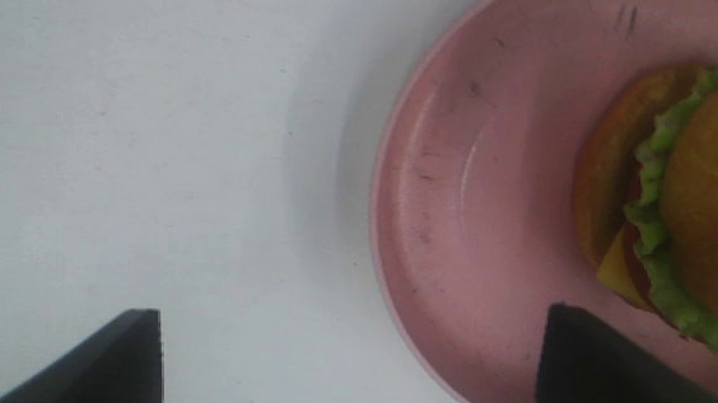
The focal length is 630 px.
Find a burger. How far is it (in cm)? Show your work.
Location: (666, 168)
Edge pixels: (665, 68), (665, 319)
Size in pixels = 319 - 68 = 251 px
Physical size ≈ 9.9 cm
Depth = focal length · physical size / size in pixels = 630 · 9.9 / 251 = 24.8 cm
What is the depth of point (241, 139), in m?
0.248
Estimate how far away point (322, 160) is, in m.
0.254
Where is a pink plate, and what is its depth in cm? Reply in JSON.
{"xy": [476, 252], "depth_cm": 26.8}
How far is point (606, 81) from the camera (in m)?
0.268
